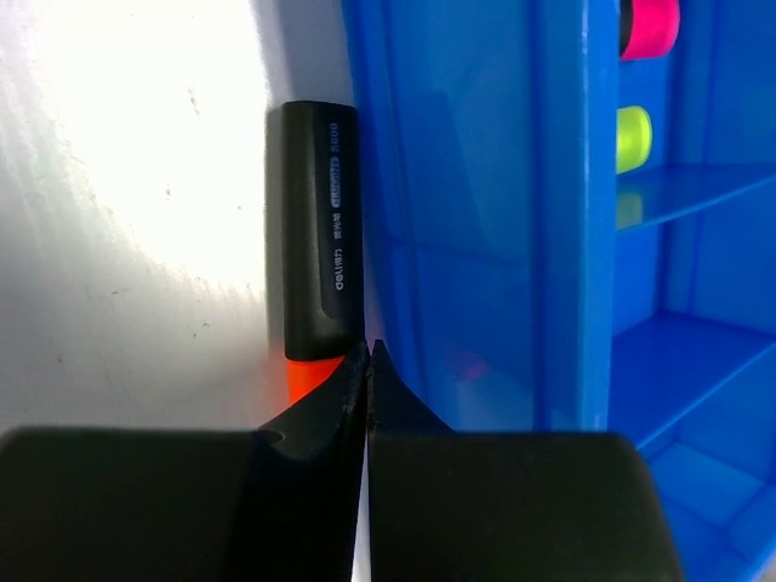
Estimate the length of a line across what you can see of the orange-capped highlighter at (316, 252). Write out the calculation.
Actual size ≈ 2.3 cm
Endpoints: (282, 253), (361, 251)
Apparent size = √((361 − 282)² + (253 − 251)²) = 79 px
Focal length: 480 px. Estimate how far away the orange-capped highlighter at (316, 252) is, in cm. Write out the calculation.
Depth = focal length × actual size ÷ apparent size = 480 × 2.3 ÷ 79 = 14.0 cm
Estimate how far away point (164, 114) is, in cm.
12.0
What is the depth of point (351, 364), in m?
0.12
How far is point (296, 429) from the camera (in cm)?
8.0
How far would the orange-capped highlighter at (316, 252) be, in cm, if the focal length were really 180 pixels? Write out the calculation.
Depth = focal length × actual size ÷ apparent size = 180 × 2.3 ÷ 79 = 5.2 cm
